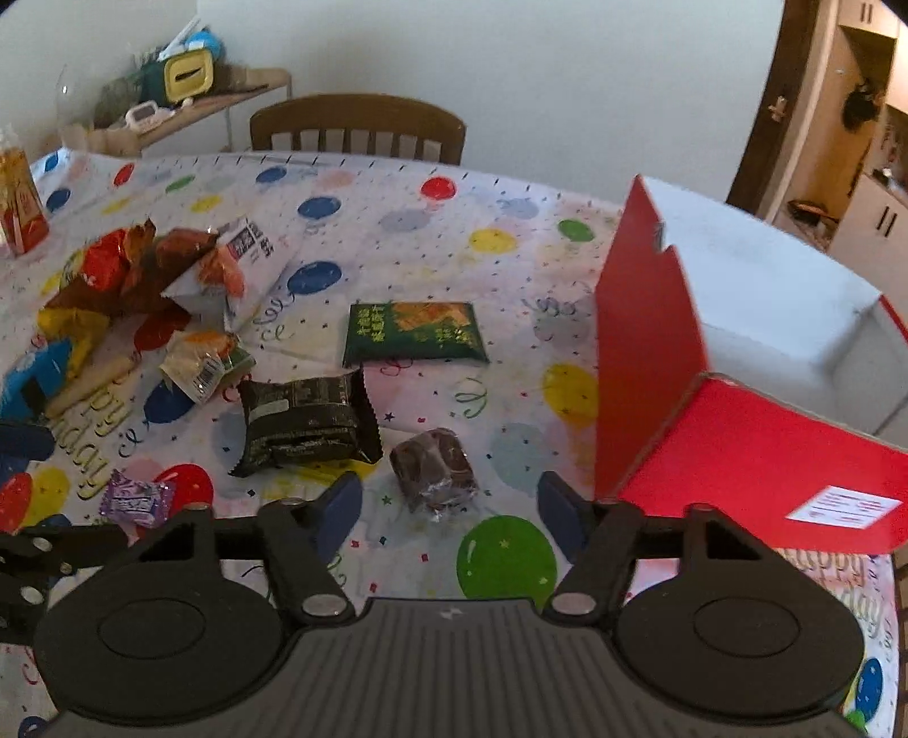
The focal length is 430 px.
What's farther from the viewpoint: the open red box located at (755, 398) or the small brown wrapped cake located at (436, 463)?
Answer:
the small brown wrapped cake
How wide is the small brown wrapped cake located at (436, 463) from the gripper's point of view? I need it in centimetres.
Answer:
3.3 cm
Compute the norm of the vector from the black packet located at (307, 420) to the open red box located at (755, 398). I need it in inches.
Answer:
7.2 in
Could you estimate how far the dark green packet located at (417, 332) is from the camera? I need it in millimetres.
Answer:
255 mm
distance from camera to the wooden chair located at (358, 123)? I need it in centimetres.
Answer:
70.3 cm
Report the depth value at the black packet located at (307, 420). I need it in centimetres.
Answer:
19.0 cm
